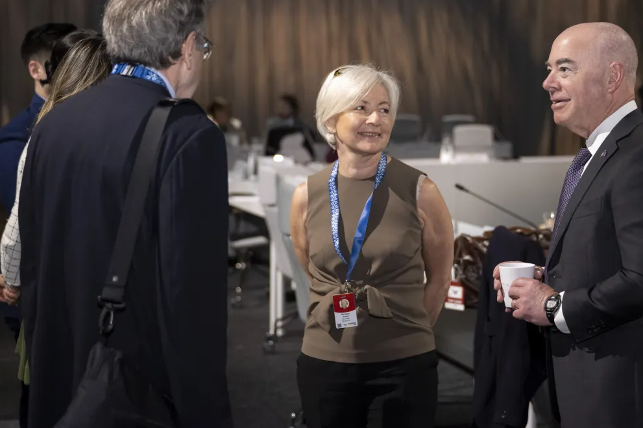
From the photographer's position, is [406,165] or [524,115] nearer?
[406,165]

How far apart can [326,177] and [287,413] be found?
77.5 inches

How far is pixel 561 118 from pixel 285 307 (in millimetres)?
4496

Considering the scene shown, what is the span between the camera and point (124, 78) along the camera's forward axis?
1.54 metres

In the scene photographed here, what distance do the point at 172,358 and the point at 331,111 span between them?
1.06 meters

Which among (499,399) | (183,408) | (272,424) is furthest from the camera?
(272,424)

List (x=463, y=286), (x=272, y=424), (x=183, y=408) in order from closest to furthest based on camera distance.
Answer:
(x=183, y=408) → (x=463, y=286) → (x=272, y=424)

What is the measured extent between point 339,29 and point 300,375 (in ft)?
34.3

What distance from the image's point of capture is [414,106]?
12693mm

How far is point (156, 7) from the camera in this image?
1.51m

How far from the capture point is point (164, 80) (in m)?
1.54

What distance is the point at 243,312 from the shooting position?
6.19 metres

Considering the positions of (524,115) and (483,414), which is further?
(524,115)

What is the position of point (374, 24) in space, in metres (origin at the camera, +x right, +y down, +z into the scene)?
(0.68, -2.46, 12.50)

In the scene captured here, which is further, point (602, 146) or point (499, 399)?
point (499, 399)

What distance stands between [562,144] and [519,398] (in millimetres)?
11016

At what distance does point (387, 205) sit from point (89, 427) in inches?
42.5

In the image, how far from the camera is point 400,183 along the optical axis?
235cm

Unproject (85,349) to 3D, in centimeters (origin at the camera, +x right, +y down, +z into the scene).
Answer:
(-37, 21, 153)

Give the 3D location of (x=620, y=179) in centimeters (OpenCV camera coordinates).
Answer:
(56, -7, 180)

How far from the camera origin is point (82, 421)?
1.41m

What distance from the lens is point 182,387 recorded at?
146 centimetres

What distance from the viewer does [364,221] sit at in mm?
2302
